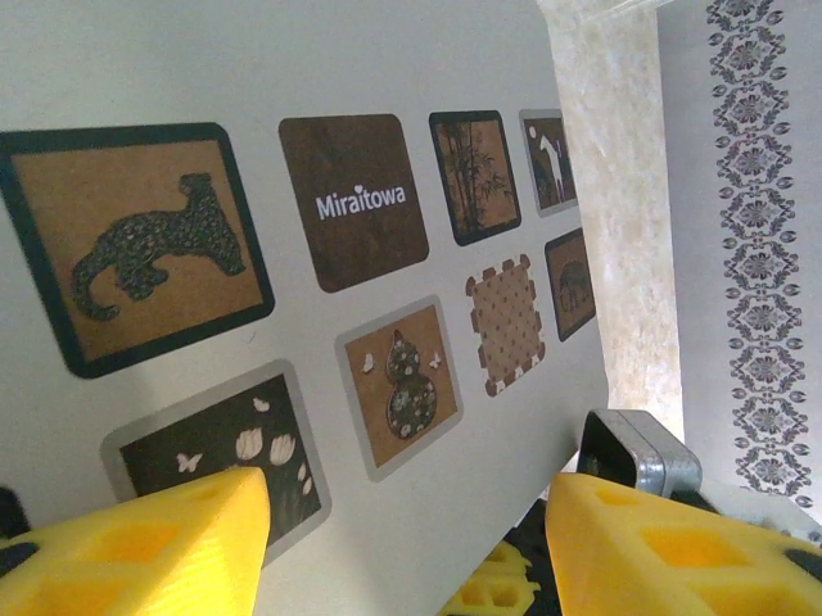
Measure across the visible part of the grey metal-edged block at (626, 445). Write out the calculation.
Actual size ≈ 4.3 cm
Endpoints: (584, 433), (700, 468)
Apparent size = √((700 - 584)² + (468 - 433)²) = 121 px
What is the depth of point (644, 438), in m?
0.174
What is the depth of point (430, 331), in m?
0.140
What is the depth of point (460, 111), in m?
0.152
